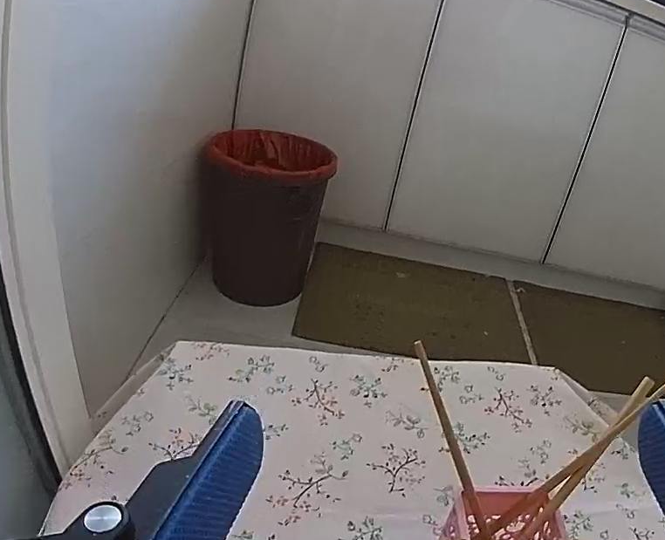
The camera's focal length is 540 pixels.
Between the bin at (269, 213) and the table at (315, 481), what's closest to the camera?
the table
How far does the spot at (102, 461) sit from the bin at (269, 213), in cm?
62.8 centimeters
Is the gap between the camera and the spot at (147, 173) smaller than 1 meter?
yes
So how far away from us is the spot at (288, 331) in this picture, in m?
1.050 meters
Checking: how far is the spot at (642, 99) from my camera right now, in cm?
102.4 centimeters
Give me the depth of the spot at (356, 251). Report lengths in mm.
1345 millimeters
